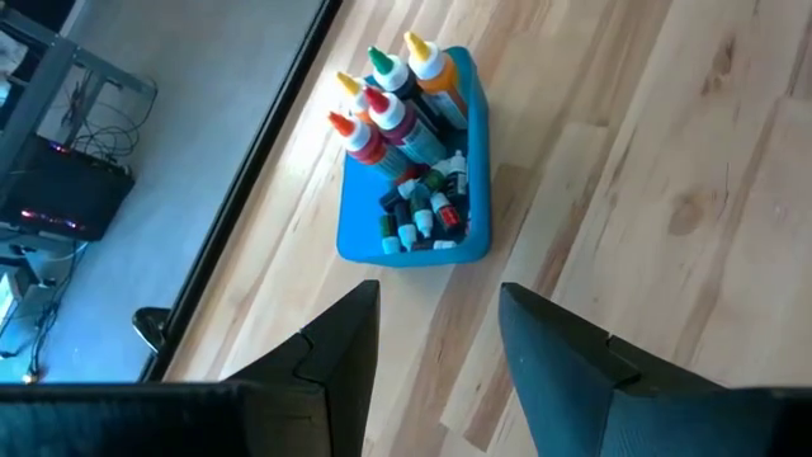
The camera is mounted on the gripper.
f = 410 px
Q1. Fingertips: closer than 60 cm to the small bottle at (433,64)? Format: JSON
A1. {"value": true}

